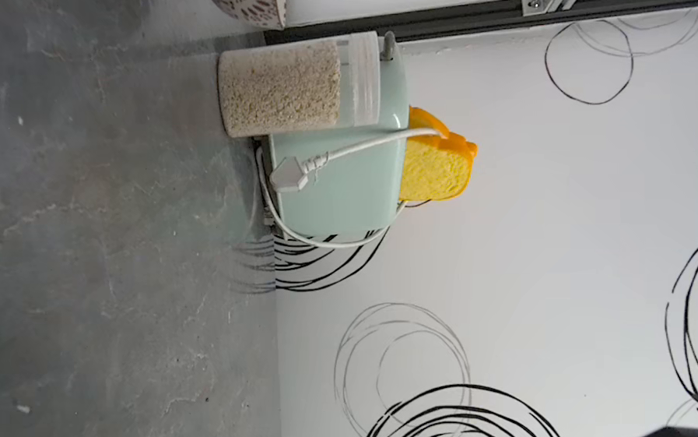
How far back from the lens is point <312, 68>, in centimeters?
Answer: Estimated at 40.6 cm.
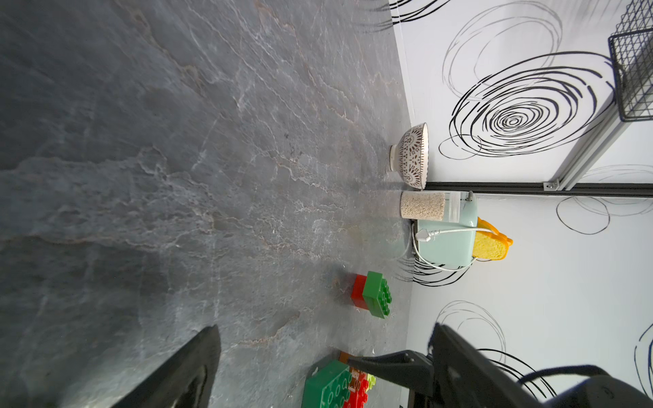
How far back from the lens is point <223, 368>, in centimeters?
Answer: Estimated at 13.3 cm.
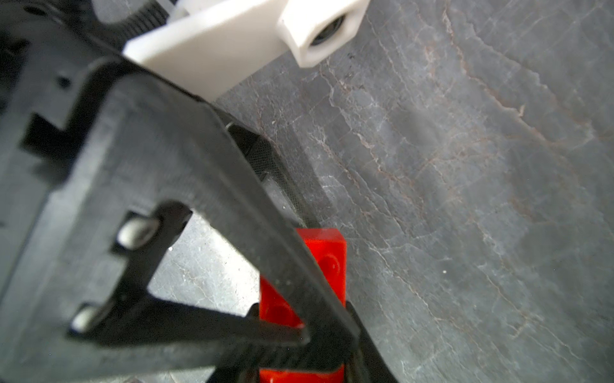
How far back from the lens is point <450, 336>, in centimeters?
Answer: Estimated at 14.9 cm.
